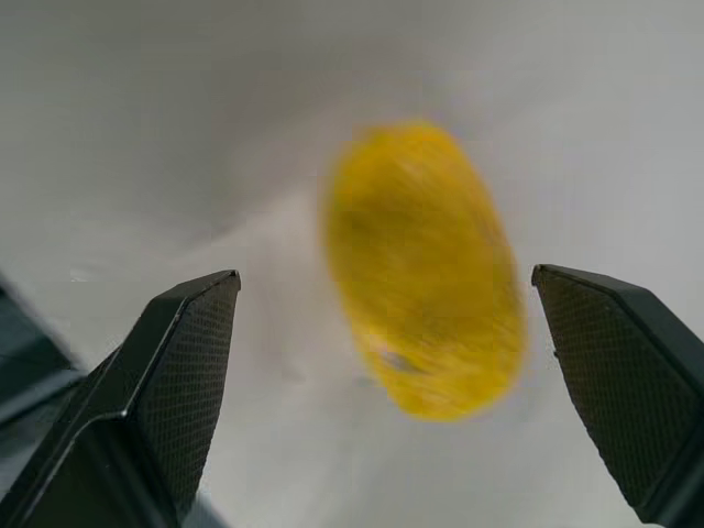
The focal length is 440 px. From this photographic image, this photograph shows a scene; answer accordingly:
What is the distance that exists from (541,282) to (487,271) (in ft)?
0.040

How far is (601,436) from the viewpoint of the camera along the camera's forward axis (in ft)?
0.254

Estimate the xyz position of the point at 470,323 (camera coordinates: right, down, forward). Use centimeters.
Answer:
(2.9, 1.4, 10.0)

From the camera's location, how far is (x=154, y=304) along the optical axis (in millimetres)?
72

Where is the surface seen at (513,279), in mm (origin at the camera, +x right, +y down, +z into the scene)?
(41, 4, 107)

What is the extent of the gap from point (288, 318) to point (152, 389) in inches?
2.26

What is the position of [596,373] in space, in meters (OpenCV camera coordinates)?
(0.046, 0.020, 0.079)

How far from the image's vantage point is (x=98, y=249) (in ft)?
0.340

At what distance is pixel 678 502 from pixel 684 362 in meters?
0.020

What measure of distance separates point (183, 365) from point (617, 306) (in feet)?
0.238

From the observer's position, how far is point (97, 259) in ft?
0.340

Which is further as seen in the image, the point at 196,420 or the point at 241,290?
the point at 241,290

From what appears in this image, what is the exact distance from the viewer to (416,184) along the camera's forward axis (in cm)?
9.6

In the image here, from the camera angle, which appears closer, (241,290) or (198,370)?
(198,370)

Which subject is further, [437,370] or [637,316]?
[437,370]

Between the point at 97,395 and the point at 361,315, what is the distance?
0.058m

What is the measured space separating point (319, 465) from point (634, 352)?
90 mm

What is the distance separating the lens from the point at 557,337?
9.3cm

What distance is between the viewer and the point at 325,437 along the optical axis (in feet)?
0.408

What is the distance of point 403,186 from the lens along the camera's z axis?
0.096m

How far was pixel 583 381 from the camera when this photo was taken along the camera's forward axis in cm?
8.3
